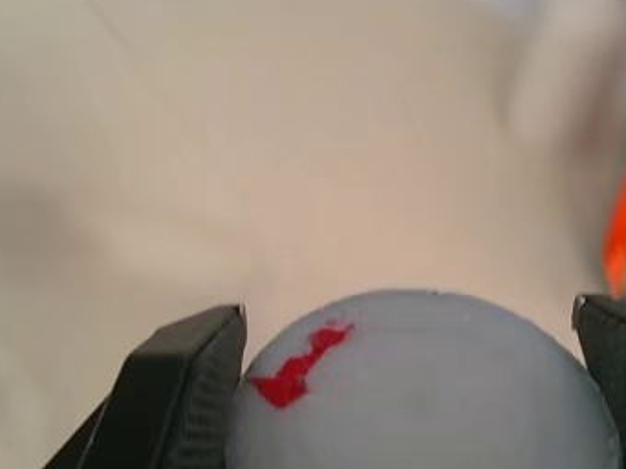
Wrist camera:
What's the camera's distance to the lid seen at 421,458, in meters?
0.078 meters
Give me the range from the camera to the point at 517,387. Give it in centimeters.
8.6 centimeters
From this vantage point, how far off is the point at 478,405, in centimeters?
8.4 centimeters
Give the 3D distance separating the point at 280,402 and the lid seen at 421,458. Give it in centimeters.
1.9 centimeters
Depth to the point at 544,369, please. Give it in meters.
0.089 meters
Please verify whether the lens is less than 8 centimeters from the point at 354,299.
no
